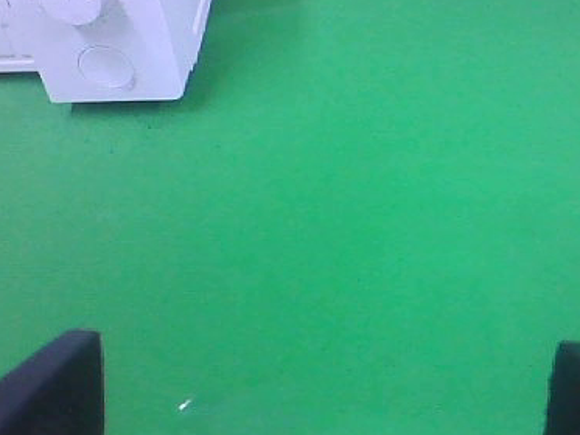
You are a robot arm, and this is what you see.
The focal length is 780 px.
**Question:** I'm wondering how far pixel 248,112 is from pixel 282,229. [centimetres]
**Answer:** Taking depth into account, pixel 282,229 and pixel 248,112 are 10.9 centimetres apart.

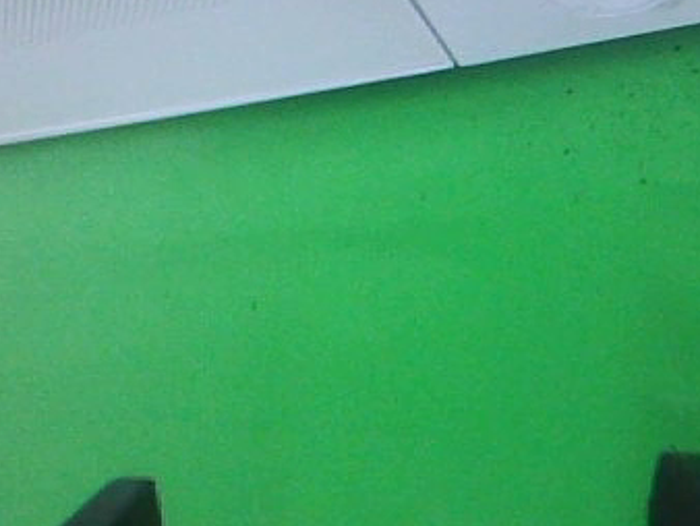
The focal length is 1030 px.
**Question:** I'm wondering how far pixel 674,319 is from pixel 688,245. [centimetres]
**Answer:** Taking depth into account, pixel 688,245 and pixel 674,319 are 1.9 centimetres apart.

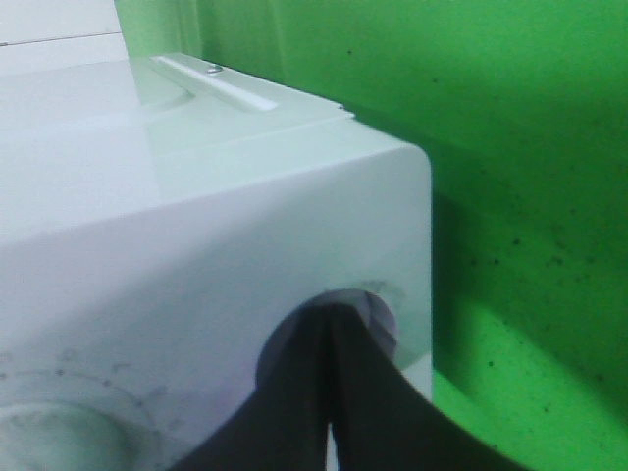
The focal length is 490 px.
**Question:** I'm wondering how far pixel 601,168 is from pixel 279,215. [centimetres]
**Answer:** Taking depth into account, pixel 279,215 and pixel 601,168 are 5.8 centimetres apart.

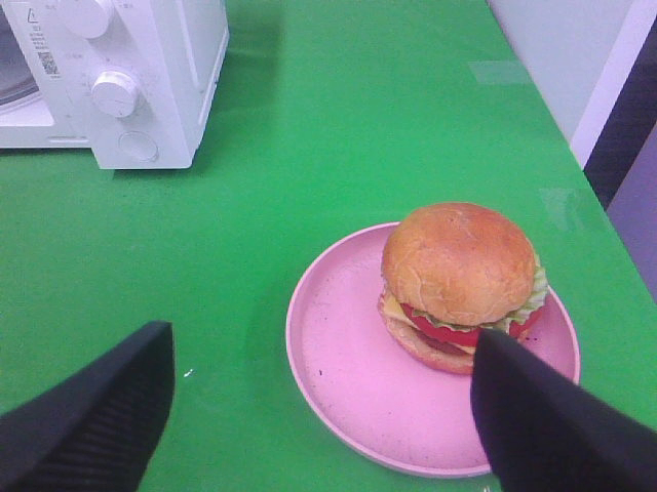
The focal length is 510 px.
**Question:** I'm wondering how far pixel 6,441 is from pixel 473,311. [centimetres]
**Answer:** Taking depth into account, pixel 473,311 and pixel 6,441 are 27.9 centimetres apart.

